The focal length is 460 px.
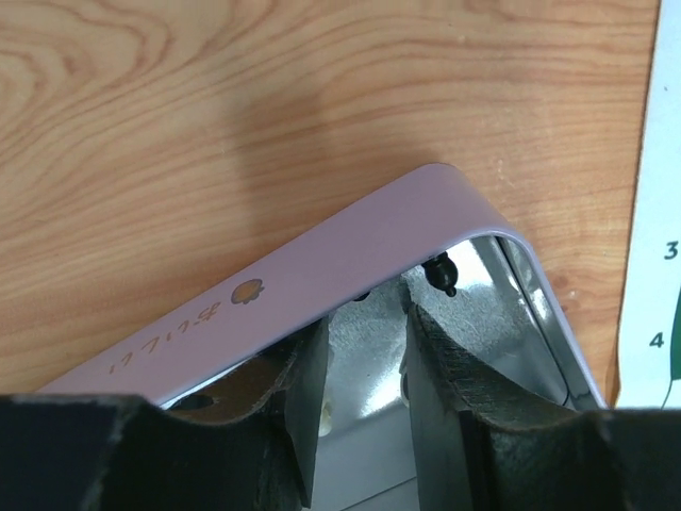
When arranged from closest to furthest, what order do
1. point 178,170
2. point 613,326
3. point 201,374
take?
1. point 201,374
2. point 178,170
3. point 613,326

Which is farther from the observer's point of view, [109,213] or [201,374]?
[109,213]

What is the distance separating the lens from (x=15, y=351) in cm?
16.0

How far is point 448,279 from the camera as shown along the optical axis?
0.144 m

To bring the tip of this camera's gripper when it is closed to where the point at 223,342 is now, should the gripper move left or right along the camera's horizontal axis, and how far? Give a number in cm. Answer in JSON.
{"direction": "left", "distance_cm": 3.8}

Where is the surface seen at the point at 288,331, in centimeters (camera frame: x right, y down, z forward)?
(-1.2, 1.8, 10.7)

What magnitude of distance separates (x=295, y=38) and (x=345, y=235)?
0.174ft

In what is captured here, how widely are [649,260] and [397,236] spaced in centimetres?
9.8

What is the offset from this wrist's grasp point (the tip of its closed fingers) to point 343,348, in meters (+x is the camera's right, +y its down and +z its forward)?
(-0.008, 0.014, 0.013)

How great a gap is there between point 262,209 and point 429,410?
8.0 cm

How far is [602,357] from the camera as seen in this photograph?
167 mm

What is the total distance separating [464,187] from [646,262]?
8.0 cm

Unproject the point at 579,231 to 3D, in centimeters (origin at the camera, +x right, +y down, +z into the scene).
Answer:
(7.8, -0.8, 14.5)

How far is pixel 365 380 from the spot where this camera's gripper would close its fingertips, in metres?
0.033

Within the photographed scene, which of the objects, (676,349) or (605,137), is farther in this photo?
(676,349)

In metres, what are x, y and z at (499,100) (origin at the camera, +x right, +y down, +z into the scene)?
(0.045, -0.044, 0.127)

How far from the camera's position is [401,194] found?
12.7 cm

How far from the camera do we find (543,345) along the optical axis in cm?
16.4

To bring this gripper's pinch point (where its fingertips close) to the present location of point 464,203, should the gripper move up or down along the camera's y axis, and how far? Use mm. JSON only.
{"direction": "up", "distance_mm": 31}

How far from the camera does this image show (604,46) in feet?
0.398

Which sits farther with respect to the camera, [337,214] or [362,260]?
[337,214]

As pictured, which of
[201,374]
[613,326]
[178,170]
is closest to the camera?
[201,374]

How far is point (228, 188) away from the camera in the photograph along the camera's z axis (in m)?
0.137

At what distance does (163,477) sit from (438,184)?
0.334 ft

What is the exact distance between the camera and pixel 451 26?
119 mm

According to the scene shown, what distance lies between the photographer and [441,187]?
0.121 metres
